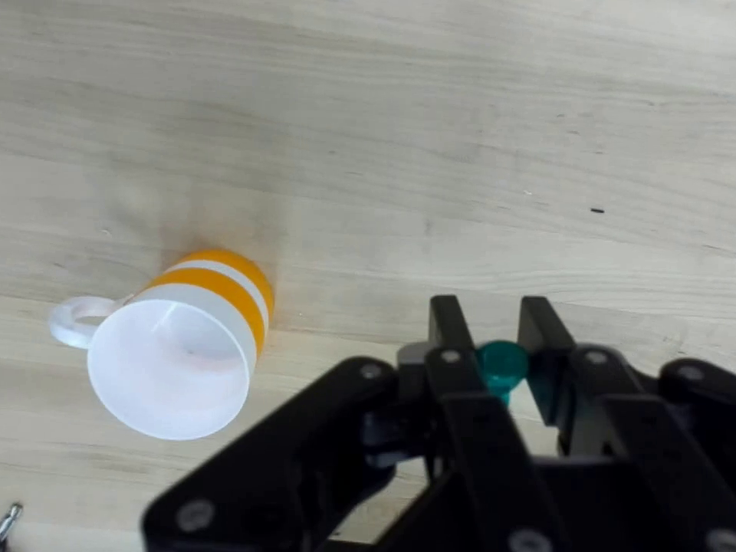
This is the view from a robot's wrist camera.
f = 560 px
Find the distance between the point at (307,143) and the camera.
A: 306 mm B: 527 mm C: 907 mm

A

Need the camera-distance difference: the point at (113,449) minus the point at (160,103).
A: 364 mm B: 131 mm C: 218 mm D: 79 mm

D

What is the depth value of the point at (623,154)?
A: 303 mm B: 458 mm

A

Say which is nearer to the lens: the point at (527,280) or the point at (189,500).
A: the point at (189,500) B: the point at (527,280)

A

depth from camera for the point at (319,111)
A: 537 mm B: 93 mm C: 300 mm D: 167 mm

C

